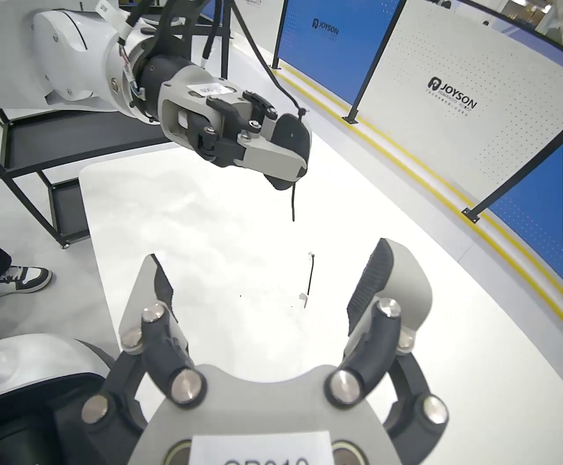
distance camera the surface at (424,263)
41.1 cm
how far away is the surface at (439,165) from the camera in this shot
142.7 cm
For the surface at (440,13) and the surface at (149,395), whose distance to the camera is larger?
the surface at (440,13)
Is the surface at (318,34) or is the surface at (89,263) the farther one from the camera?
the surface at (318,34)
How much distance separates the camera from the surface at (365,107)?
163.2 cm
